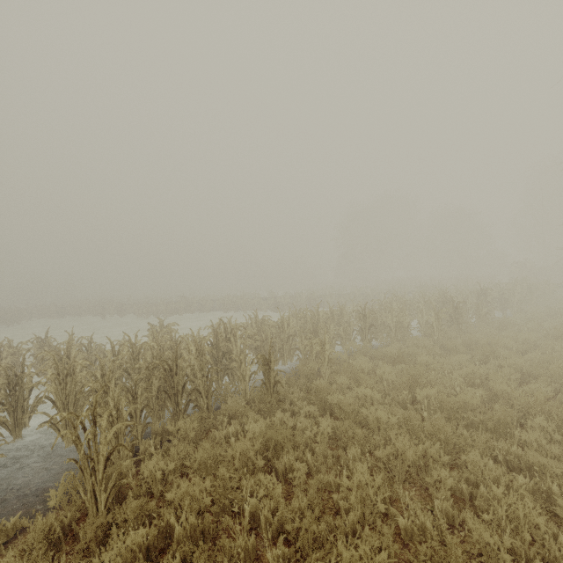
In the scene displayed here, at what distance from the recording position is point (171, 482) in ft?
14.4

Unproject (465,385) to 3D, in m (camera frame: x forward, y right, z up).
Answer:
(6.94, 4.54, -2.57)

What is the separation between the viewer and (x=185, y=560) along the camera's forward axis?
10.4 feet

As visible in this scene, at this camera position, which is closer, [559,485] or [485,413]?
[559,485]

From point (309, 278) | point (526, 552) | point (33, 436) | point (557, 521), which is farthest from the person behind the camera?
point (309, 278)

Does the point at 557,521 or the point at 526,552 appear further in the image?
the point at 557,521

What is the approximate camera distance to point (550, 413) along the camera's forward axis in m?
5.07

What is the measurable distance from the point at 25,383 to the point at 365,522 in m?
7.67

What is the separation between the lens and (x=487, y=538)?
10.4 feet

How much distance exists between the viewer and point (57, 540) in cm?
360

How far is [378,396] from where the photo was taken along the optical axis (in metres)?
5.99

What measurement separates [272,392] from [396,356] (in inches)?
170

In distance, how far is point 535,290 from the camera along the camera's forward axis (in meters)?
17.5

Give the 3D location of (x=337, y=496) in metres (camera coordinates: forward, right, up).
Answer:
(3.92, 0.78, -3.00)

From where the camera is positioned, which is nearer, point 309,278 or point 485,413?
point 485,413

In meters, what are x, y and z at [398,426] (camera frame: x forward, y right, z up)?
(5.24, 2.17, -2.69)

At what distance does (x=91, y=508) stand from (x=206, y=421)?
230 centimetres

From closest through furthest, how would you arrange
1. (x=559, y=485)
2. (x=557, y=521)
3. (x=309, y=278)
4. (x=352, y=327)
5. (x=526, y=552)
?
1. (x=526, y=552)
2. (x=557, y=521)
3. (x=559, y=485)
4. (x=352, y=327)
5. (x=309, y=278)

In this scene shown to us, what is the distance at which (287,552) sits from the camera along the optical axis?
124 inches
